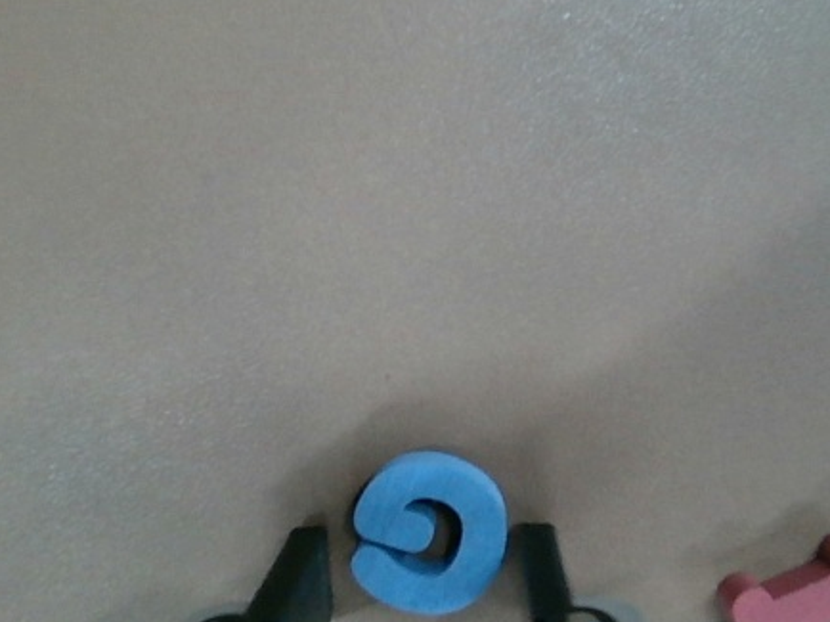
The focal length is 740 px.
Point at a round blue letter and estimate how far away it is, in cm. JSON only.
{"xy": [431, 533], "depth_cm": 14.9}
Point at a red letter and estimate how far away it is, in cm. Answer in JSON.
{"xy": [811, 586], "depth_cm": 15.0}
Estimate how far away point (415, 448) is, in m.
0.16
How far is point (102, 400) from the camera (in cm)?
15.5
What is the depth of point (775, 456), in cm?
15.7
